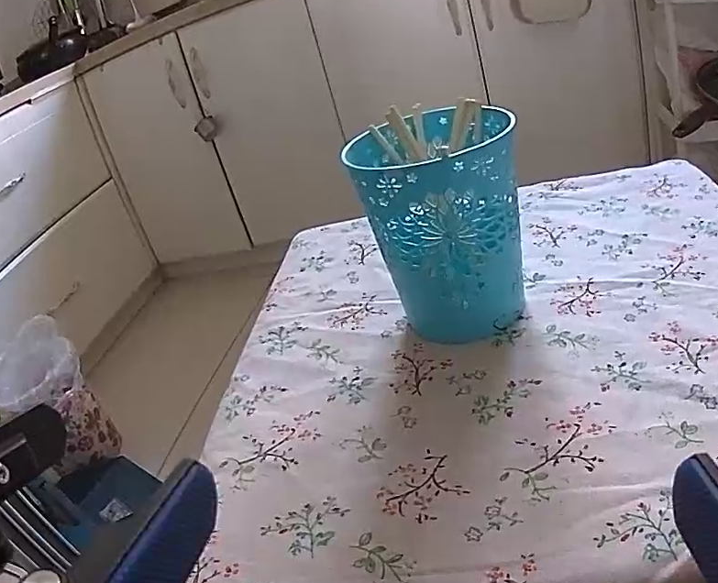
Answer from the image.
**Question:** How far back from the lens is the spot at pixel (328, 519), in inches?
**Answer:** 12.8 in

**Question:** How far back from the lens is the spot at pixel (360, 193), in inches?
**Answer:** 15.8 in

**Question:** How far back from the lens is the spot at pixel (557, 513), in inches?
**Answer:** 10.9 in

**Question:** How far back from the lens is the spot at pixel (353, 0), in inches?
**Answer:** 46.3 in

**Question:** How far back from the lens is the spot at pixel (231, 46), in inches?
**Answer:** 51.2 in

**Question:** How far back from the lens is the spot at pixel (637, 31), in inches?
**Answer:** 41.1 in

